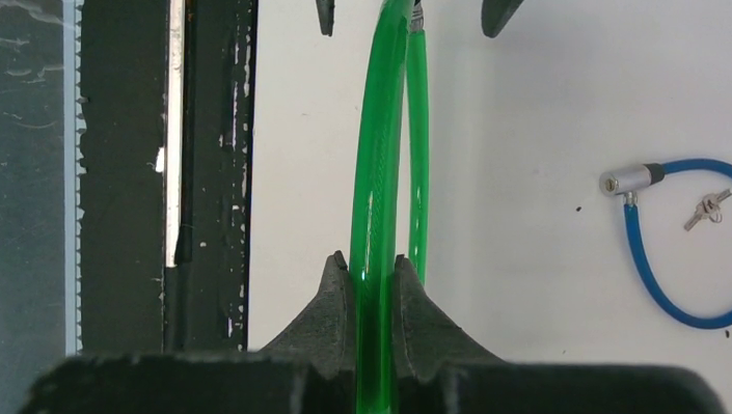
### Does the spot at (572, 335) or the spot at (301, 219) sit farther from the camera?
the spot at (572, 335)

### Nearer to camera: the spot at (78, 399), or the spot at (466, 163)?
the spot at (78, 399)

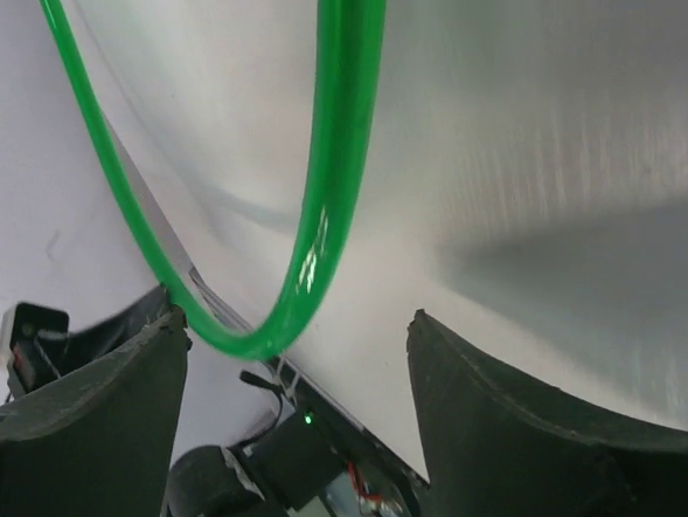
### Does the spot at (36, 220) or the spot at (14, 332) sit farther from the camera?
the spot at (36, 220)

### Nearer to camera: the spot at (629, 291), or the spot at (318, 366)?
the spot at (629, 291)

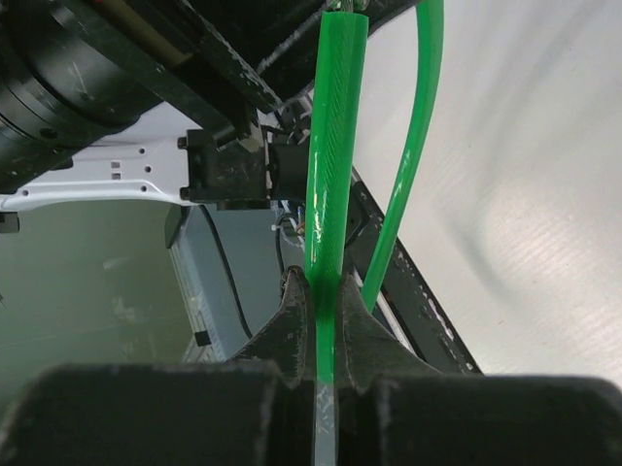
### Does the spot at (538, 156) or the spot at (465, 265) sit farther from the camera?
the spot at (465, 265)

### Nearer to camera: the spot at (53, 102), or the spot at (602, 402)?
the spot at (602, 402)

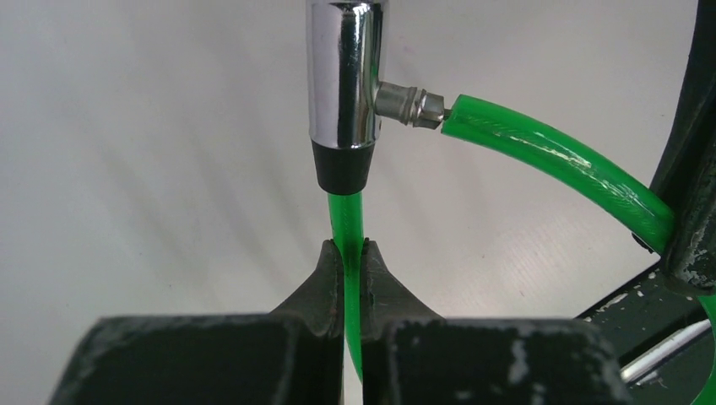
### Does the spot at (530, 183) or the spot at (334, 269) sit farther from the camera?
the spot at (530, 183)

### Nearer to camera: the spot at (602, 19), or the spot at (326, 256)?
the spot at (326, 256)

